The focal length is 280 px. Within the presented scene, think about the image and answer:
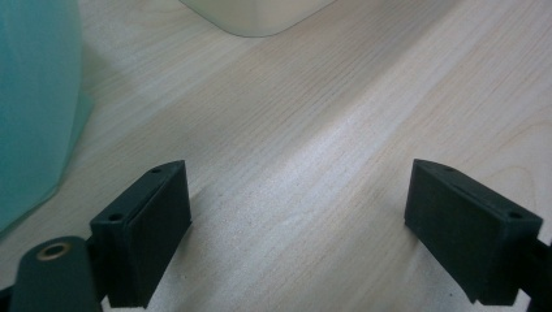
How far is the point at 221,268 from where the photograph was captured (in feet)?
0.311

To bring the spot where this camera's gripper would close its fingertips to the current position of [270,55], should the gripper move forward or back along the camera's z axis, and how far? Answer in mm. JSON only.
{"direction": "forward", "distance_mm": 32}

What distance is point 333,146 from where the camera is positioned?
0.119m

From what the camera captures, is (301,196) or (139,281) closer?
(139,281)

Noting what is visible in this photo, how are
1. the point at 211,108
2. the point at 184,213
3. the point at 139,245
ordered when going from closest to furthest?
the point at 139,245 → the point at 184,213 → the point at 211,108

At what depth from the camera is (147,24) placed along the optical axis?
0.157 meters

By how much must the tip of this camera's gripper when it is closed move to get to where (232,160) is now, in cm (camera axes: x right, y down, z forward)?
(-2.7, -0.6, 0.1)

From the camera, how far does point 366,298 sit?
9.1 cm

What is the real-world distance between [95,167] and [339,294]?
10.3 centimetres

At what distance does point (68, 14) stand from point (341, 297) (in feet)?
0.440

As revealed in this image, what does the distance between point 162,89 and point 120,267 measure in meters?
0.094

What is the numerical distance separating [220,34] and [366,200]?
0.376ft

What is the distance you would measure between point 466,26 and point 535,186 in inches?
3.87

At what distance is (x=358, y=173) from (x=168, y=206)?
0.072 meters

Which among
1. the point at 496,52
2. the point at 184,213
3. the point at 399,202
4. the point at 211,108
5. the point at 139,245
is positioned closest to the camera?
the point at 139,245

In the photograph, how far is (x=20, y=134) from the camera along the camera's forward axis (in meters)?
0.086

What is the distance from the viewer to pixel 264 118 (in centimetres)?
12.5

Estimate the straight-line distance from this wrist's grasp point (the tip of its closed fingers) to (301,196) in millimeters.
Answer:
10

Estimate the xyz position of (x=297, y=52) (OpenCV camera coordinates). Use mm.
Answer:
(11, -54, 146)

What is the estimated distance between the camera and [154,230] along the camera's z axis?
0.068 m

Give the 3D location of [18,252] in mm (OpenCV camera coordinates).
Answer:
(-88, 33, 96)

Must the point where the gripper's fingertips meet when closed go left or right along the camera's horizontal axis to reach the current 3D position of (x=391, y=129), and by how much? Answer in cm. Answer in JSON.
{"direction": "right", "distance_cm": 4.1}

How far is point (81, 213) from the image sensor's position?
103 mm

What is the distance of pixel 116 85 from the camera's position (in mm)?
134

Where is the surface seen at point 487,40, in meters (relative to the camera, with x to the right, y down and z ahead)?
(0.115, -0.063, 0.153)

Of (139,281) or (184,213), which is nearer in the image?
(139,281)
